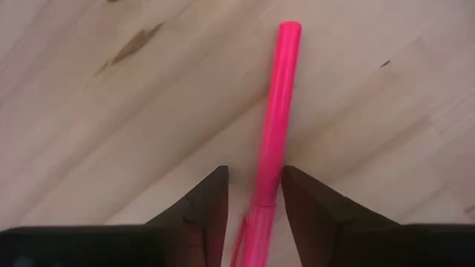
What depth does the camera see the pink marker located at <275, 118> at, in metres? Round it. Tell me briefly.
Roughly 0.10 meters from the viewpoint.
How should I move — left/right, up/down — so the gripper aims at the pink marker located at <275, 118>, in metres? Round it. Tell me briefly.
The offset is 0.01 meters to the right and 0.03 meters up.
